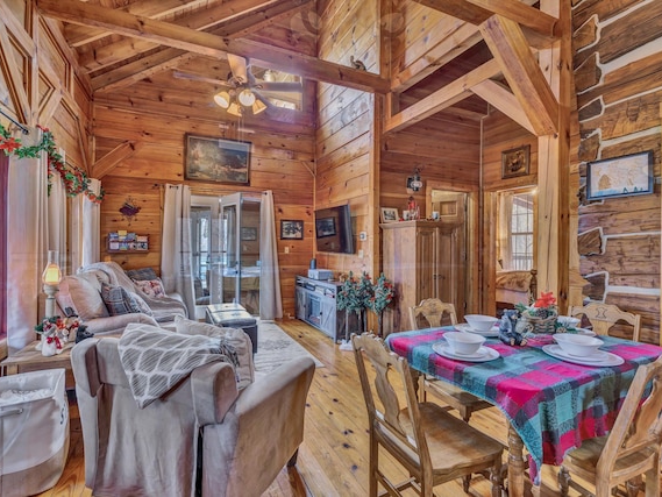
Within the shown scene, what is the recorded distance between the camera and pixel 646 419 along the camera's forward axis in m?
1.44

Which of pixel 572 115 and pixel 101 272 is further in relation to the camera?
pixel 101 272

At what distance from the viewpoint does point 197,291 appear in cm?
593

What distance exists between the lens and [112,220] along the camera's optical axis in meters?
5.17

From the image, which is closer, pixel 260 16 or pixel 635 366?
pixel 635 366

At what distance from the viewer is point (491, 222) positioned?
507 centimetres

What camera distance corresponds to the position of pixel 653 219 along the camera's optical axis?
2.32 m

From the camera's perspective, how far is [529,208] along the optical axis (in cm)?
691

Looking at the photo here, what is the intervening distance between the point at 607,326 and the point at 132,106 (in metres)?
6.50

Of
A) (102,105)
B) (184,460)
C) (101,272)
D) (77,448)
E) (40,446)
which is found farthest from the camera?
(102,105)

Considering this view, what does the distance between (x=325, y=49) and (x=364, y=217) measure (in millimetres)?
3512

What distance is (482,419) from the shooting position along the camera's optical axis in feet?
8.79

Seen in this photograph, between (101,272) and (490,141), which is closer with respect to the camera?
(101,272)

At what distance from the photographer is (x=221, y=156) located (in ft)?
19.3

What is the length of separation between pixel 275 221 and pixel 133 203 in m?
2.33

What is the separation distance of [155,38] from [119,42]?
1349 millimetres

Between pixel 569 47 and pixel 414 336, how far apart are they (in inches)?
103

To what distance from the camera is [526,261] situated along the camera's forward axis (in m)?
6.86

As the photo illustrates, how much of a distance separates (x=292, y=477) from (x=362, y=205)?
11.7 feet

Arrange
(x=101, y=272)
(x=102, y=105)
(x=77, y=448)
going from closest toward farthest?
(x=77, y=448), (x=101, y=272), (x=102, y=105)

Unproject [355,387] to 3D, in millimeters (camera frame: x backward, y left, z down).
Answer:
(-3293, -231, 1342)

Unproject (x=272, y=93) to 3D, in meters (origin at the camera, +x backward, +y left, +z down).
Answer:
(-6.43, 1.12, -2.95)

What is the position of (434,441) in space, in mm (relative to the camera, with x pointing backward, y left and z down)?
(-1593, -479, 898)
